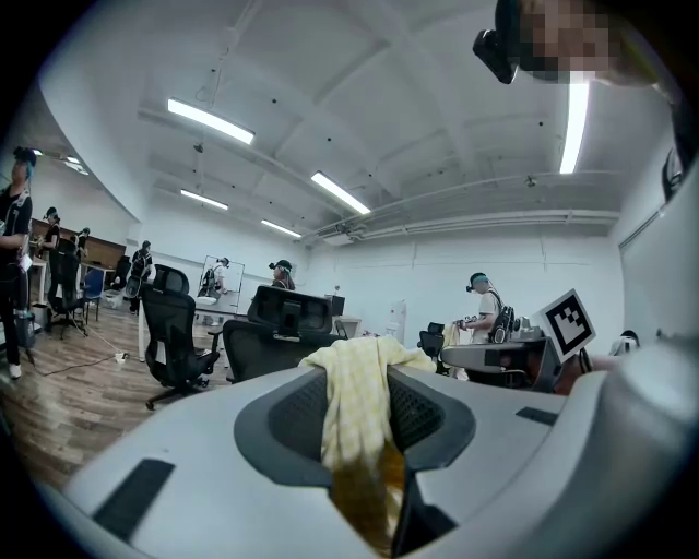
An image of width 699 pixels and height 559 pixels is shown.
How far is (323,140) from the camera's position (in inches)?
97.72

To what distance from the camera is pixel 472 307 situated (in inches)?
112.84

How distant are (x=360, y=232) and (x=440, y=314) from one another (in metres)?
2.855

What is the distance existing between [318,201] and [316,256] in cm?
290.8

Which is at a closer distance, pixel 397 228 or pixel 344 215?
pixel 397 228

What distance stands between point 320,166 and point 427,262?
3255 millimetres

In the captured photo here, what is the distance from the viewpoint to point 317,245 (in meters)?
6.702

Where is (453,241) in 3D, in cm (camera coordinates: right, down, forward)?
(230.9, -87.7, 334.5)

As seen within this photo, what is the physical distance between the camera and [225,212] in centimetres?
430.2

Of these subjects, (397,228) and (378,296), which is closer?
(397,228)

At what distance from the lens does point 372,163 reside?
2.940 metres

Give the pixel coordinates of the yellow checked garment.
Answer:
[352,382]

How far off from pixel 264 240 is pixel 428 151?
5635 mm

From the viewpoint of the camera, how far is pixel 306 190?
11.871 ft

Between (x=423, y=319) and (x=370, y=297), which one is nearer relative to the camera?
(x=423, y=319)

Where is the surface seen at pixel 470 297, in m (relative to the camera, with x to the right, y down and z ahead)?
(2.410, 0.349, 2.937)

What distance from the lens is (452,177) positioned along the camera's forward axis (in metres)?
2.898

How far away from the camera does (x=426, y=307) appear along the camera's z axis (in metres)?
3.492
